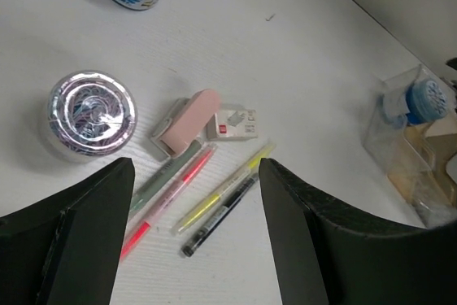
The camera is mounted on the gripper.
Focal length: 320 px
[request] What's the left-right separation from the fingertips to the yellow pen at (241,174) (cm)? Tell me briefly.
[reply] Around 4 centimetres right.
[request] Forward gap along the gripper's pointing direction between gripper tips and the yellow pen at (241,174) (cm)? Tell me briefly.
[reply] 9 centimetres.
